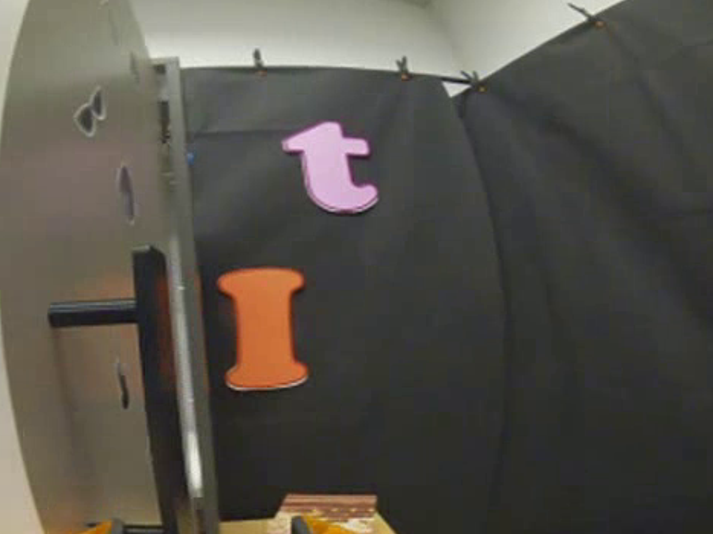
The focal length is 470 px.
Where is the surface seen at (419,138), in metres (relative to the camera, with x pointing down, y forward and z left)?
(-0.318, 0.952, -0.157)

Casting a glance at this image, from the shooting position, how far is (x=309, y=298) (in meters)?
0.853

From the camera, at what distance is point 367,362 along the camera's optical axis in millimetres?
867

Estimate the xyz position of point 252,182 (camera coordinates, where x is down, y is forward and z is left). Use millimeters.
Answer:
(-186, 857, 186)

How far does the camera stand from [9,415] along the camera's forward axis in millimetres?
87

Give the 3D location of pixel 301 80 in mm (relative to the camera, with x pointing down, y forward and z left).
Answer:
(-465, 917, 76)

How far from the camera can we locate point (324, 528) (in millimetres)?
125

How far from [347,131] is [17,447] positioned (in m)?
0.914

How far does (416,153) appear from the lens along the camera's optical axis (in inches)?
37.17

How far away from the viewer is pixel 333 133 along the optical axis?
0.904 metres

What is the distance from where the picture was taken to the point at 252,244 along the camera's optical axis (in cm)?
83.8

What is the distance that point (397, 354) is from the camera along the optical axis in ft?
2.894

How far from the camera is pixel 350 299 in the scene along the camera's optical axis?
2.860 feet
